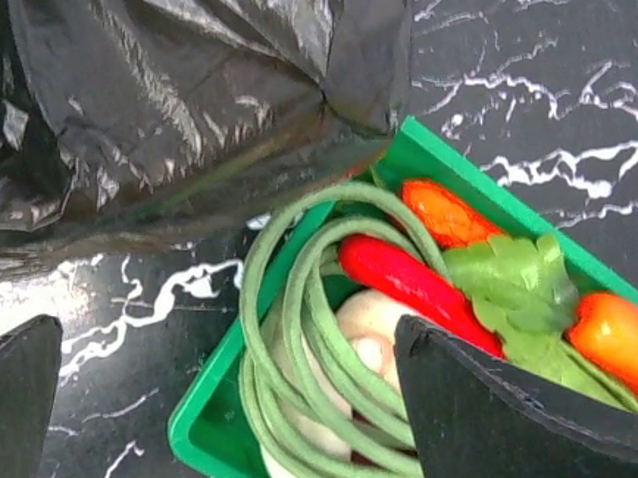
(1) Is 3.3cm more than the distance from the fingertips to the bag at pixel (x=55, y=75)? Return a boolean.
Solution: false
